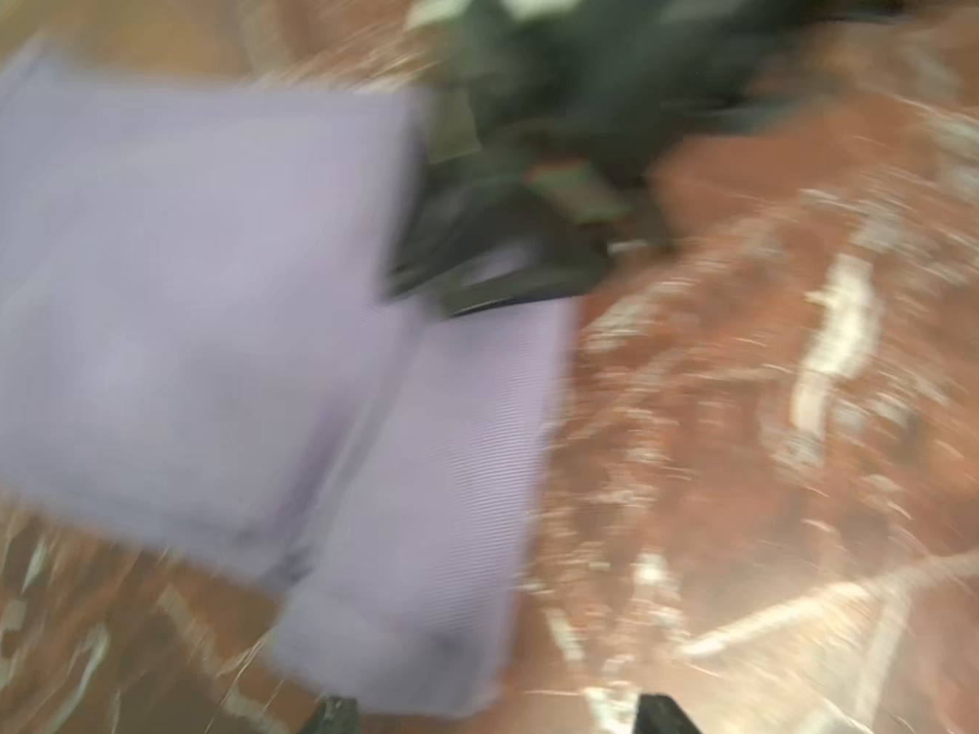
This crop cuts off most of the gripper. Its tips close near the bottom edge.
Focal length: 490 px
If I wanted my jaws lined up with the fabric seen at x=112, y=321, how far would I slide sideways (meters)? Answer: Close to 0.191 m left.
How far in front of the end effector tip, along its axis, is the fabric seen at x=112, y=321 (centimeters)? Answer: Estimated 18.2 cm.
